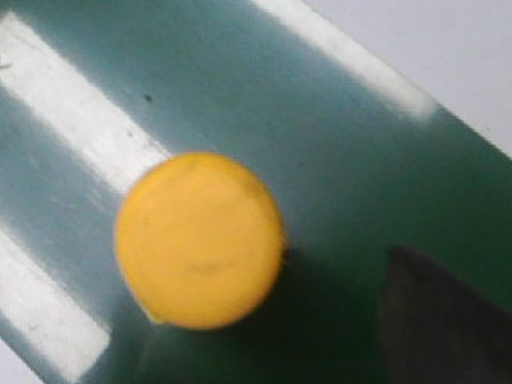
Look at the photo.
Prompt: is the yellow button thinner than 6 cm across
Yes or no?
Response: yes

